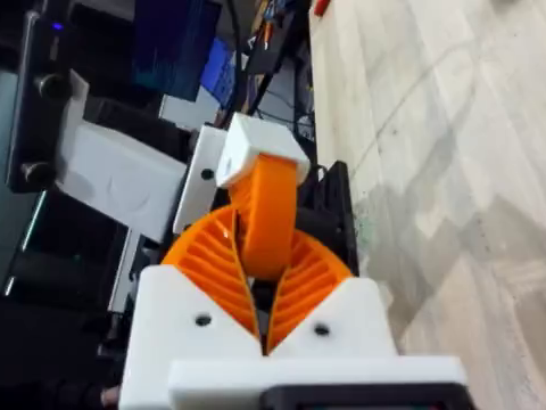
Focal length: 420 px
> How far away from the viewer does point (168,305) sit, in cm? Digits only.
15.0
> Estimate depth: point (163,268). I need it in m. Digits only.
0.165
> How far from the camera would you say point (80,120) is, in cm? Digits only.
27.4
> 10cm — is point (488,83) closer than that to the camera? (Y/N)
N
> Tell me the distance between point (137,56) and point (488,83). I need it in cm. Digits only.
195.2
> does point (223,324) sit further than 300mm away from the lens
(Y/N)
N
